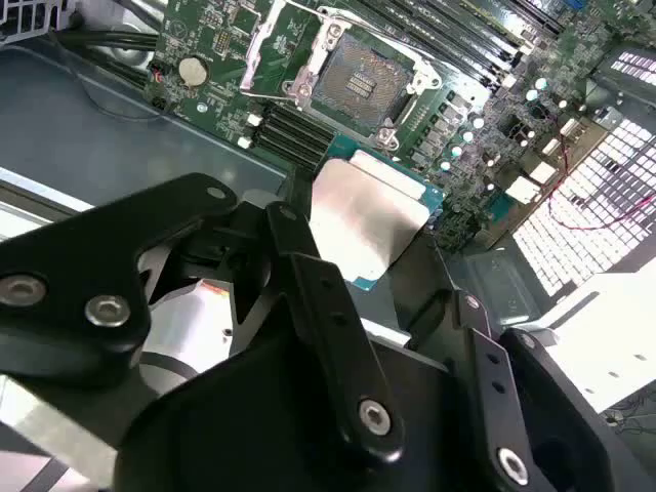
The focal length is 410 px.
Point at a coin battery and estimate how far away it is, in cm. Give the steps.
Position in the image: (190, 71)
Edges: (178, 72), (207, 72)
Apparent size = 207 - 178 = 29 px
Physical size: about 2.1 cm
Distance from the camera = focal length * physical size / apparent size = 410 * 2.1 / 29 = 29.7 cm
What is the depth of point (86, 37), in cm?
29.3
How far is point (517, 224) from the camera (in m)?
0.33
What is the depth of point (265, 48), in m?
0.29
